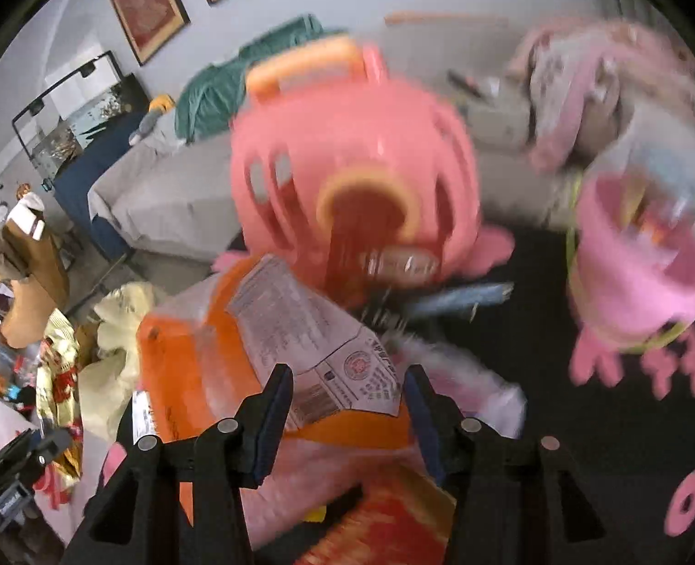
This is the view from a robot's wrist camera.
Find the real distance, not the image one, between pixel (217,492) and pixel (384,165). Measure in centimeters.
14.7 centimeters
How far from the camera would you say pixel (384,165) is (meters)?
0.134 meters
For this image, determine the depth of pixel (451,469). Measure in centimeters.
5.9 centimeters
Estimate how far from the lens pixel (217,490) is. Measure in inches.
1.8 inches
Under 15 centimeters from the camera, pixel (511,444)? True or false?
True
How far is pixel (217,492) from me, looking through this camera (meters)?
0.046 meters
